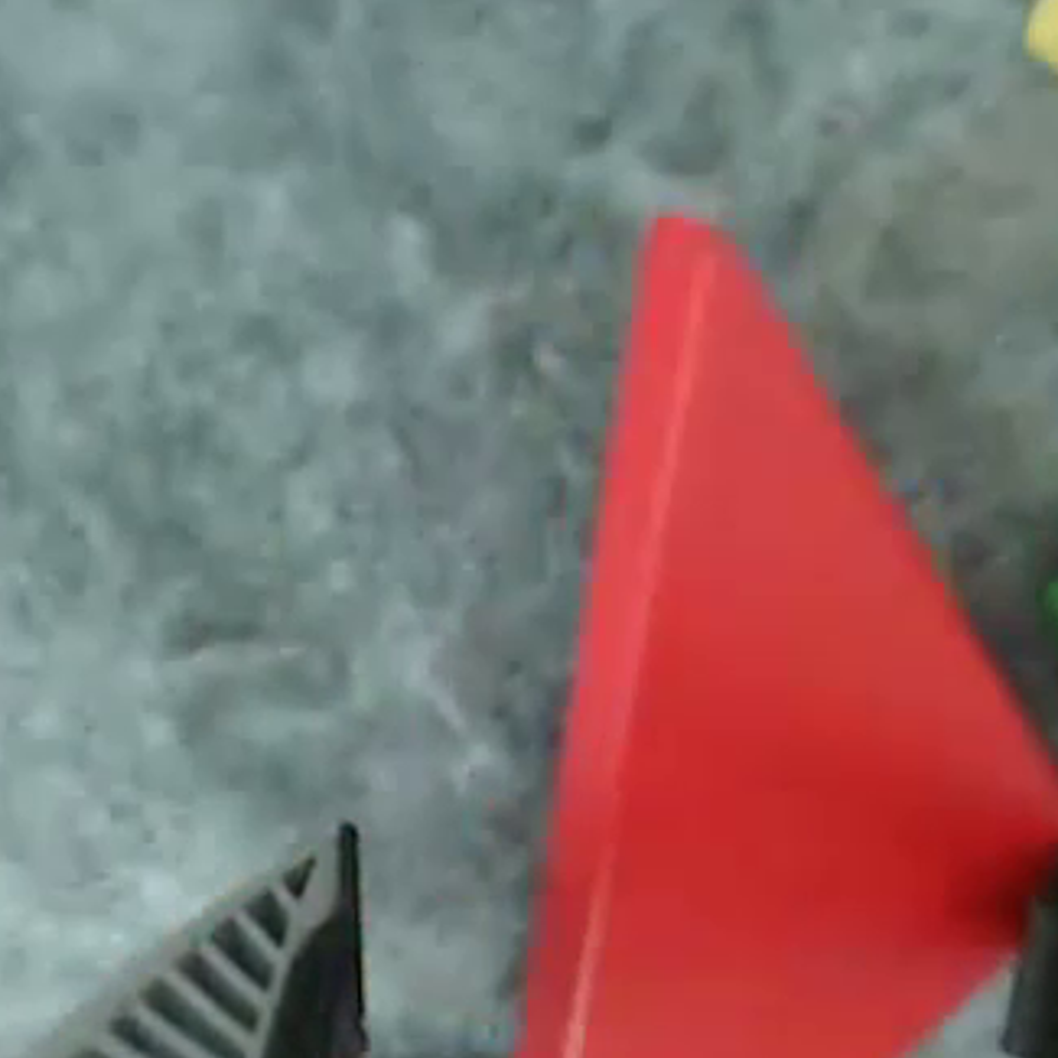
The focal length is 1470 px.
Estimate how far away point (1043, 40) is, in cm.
9.2
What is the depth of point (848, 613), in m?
0.101
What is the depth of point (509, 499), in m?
0.107
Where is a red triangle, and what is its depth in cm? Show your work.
Pixel: (812, 808)
Opposite edges: (557, 803), (1039, 879)
Size in pixels = sqrt((1039 - 557)^2 + (879 - 803)^2) = 488 px
Physical size: about 3.9 cm
Distance from the camera = focal length * physical size / size in pixels = 1470 * 3.9 / 488 = 11.7 cm
